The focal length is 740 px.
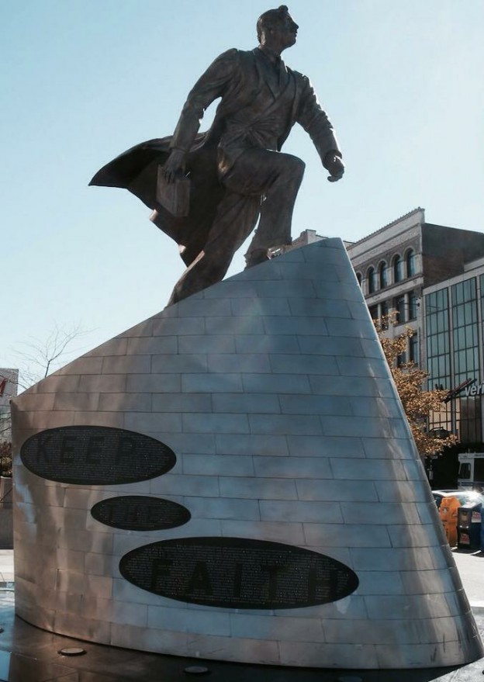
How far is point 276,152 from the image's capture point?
851cm

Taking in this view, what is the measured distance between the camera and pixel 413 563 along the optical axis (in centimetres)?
612

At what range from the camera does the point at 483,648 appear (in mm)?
6293

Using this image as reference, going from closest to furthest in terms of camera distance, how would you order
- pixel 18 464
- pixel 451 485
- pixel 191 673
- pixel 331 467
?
pixel 191 673
pixel 331 467
pixel 18 464
pixel 451 485

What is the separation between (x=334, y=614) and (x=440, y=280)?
51591 millimetres

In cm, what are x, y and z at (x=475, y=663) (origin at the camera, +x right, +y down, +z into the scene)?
(187, 258, 588)

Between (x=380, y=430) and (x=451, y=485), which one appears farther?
(x=451, y=485)

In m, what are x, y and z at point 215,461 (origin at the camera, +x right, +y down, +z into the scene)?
(-0.23, 1.05, 6.45)

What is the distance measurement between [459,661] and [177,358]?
11.6 ft

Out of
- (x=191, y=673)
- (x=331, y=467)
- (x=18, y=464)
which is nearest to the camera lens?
(x=191, y=673)

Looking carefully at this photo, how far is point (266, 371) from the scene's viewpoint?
272 inches

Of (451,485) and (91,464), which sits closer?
(91,464)

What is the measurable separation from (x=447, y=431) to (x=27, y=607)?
1890 inches

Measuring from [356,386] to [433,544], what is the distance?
1558mm

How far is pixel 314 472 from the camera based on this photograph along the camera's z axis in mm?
6359

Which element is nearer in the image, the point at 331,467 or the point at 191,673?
the point at 191,673

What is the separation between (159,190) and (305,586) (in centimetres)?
495

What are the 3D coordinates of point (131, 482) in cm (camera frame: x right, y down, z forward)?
(-99, 127, 661)

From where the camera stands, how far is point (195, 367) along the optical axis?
6.96 m

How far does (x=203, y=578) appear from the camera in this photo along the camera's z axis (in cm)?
610

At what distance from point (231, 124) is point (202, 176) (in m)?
0.82

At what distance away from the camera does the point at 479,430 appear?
49.7 meters

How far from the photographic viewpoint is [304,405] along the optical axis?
6.73 meters
